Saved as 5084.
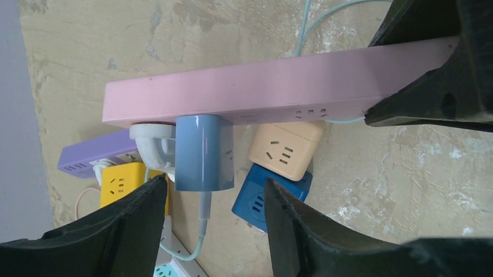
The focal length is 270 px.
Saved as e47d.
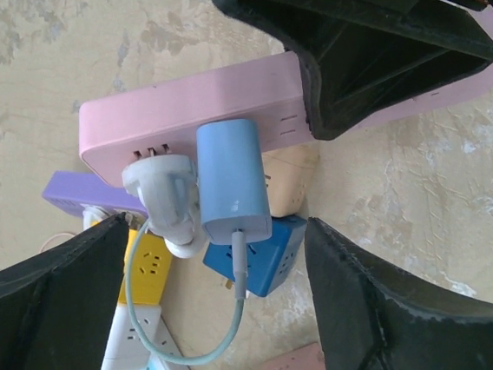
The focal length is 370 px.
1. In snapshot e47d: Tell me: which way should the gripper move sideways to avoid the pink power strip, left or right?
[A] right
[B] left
A
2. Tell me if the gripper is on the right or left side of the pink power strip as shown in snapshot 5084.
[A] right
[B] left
B
